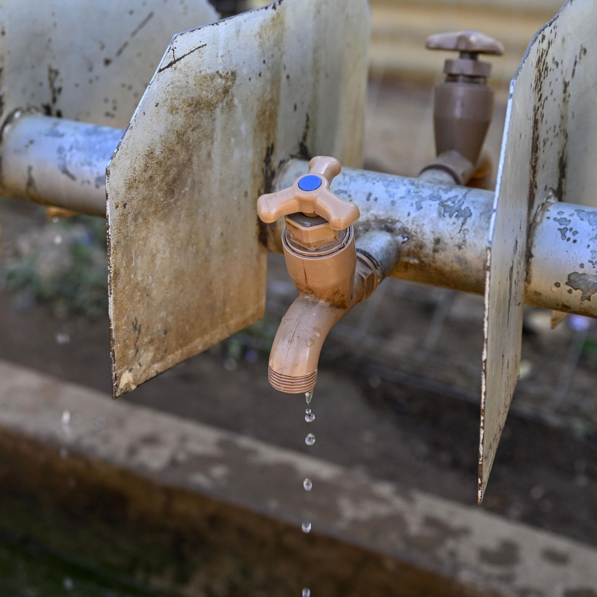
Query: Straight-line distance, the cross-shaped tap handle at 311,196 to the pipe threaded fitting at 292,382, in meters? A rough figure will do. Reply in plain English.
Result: 0.11 metres
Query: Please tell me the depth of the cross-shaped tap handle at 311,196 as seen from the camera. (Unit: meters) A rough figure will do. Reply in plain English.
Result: Around 0.55 metres.
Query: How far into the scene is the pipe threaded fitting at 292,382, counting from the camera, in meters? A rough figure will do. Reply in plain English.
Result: Around 0.58 metres.
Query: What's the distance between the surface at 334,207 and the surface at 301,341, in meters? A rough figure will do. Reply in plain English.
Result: Estimated: 0.08 metres.
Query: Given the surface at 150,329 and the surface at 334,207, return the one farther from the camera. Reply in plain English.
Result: The surface at 150,329, by depth.
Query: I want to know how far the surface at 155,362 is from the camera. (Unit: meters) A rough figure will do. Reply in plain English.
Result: Depth: 0.65 metres.
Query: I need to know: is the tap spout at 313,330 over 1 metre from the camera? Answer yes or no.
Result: No.
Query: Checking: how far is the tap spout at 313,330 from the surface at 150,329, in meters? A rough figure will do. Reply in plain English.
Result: About 0.11 metres, straight-line.
